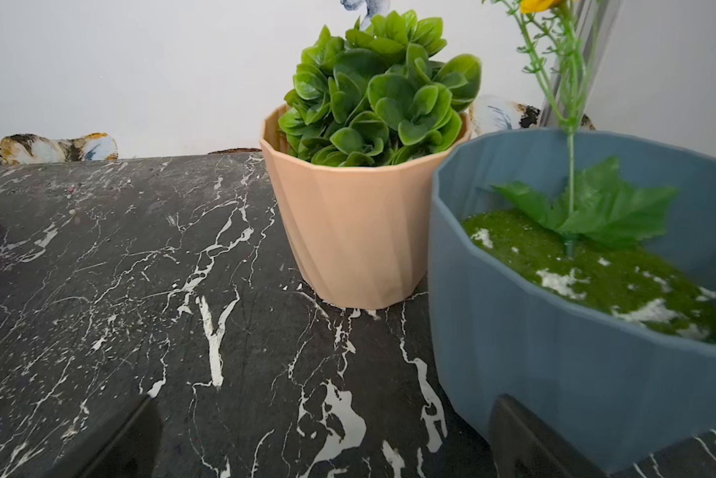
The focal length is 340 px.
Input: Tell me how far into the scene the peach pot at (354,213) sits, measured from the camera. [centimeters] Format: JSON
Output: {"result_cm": 18.6}
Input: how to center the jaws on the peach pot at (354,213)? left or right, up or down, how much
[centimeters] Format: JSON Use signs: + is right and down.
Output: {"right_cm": 1.5, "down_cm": -0.7}
